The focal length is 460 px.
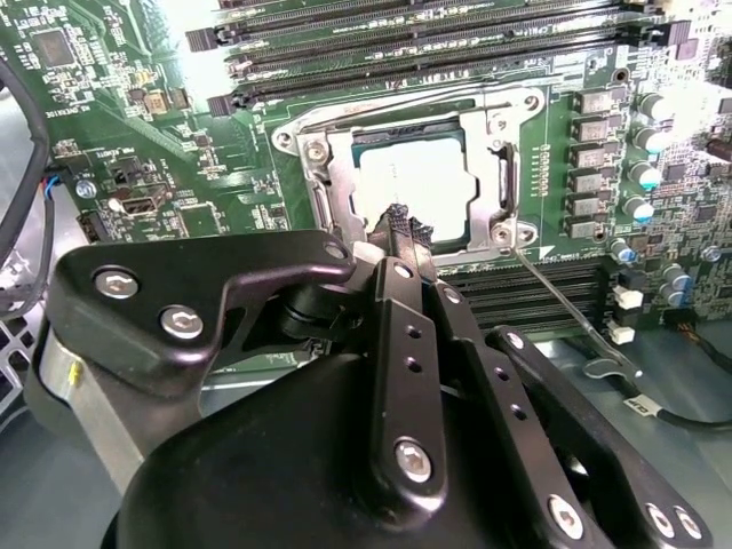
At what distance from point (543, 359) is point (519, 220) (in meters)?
0.094

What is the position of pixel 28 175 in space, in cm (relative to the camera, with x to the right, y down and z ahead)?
(-11.8, -3.4, 15.8)

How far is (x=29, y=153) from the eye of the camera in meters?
0.194

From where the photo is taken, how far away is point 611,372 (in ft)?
0.680

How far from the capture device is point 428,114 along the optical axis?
169mm

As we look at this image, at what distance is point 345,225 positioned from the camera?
0.617ft

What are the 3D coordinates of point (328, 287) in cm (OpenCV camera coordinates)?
(-0.8, 0.4, 10.9)

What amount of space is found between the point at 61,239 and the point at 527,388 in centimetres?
21.9

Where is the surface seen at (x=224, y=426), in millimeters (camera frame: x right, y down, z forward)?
(-20, 22, 65)

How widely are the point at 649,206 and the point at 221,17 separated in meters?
0.176

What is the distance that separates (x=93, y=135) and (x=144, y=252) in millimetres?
125

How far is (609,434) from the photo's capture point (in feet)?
0.306

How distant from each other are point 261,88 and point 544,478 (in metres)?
0.152

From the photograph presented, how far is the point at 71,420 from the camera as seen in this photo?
7.5 centimetres

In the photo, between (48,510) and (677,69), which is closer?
(677,69)

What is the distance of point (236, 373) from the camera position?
240 mm

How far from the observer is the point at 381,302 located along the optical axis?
103mm

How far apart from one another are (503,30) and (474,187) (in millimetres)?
55

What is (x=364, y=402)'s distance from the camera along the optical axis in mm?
78

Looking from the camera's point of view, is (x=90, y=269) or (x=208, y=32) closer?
(x=90, y=269)

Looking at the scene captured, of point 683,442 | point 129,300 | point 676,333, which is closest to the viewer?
point 129,300

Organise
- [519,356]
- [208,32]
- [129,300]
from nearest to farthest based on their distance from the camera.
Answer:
[129,300] < [519,356] < [208,32]

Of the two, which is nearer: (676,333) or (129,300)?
(129,300)
